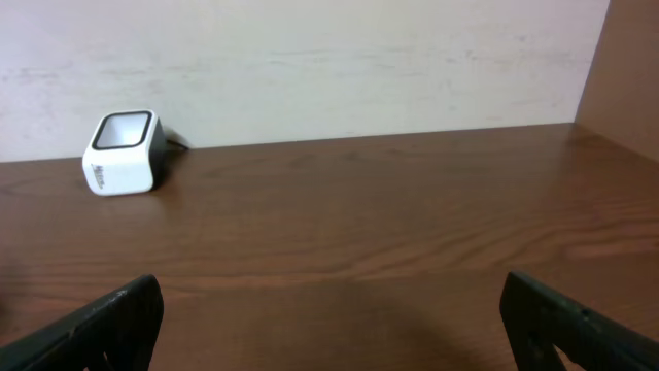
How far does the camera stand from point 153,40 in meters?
0.503

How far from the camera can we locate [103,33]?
0.493 m

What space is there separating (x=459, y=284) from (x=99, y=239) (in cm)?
39.7

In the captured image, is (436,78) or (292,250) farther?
(436,78)

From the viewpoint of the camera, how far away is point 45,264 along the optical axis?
0.354 meters

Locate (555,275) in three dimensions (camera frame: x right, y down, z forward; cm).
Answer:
(21.5, 8.6, 31.1)

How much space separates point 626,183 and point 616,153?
0.104m

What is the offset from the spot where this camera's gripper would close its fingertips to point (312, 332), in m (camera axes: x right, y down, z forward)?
(-0.011, 0.086, 0.176)

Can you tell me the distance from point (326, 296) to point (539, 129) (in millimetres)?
535

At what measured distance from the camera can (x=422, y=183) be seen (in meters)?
0.462

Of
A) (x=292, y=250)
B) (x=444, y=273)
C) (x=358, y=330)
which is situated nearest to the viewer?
(x=358, y=330)

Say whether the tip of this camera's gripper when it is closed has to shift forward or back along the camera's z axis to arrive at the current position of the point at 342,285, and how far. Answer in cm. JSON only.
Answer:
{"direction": "forward", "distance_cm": 21.6}

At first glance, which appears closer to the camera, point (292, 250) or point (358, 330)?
point (358, 330)

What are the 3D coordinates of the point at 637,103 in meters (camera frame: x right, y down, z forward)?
(0.479, -0.124, 0.510)

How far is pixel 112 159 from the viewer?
1.447 ft

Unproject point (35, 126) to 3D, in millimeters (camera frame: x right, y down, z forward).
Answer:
(-487, -97, 553)

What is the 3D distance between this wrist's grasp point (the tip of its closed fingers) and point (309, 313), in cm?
20.7

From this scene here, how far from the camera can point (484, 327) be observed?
0.268m

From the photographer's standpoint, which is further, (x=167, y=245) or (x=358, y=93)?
(x=358, y=93)

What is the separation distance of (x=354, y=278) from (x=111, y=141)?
38.7 cm

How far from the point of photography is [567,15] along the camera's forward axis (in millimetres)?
533

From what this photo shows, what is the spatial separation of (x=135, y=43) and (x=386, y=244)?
1.552 ft

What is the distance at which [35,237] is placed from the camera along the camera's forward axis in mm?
393

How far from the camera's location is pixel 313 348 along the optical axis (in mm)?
258

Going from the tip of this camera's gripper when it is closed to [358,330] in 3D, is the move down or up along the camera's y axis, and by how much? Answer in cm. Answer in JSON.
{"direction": "down", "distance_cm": 8.4}

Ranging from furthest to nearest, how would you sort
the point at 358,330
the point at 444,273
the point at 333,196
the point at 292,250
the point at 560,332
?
1. the point at 333,196
2. the point at 292,250
3. the point at 444,273
4. the point at 358,330
5. the point at 560,332

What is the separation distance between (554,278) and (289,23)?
1.542 ft
